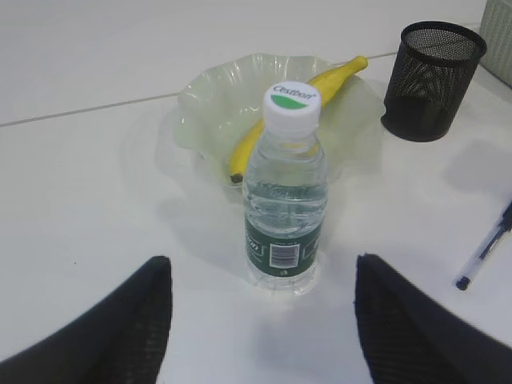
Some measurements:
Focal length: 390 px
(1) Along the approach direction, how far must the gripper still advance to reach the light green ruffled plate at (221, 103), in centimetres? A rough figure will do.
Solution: 35 cm.
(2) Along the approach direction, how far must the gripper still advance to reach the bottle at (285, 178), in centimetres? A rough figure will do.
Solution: 12 cm.
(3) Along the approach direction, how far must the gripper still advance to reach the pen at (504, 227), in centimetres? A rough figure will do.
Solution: 23 cm.
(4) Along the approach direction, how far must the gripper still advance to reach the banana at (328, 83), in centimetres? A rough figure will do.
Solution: 34 cm.
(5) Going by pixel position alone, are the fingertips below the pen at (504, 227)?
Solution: Yes.
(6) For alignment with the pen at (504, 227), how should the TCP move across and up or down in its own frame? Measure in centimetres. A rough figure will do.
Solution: Right 22 cm, then down 10 cm.
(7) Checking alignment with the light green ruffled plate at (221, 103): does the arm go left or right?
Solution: Left.
